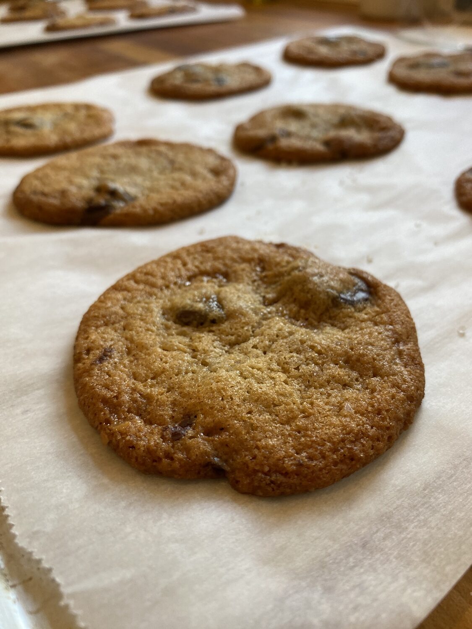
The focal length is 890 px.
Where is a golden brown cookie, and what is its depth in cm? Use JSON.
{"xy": [250, 367], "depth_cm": 19.4}
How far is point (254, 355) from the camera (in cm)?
19.7
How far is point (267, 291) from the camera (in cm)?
21.5
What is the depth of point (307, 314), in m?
0.208
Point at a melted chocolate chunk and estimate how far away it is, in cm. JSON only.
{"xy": [105, 203], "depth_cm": 25.2}
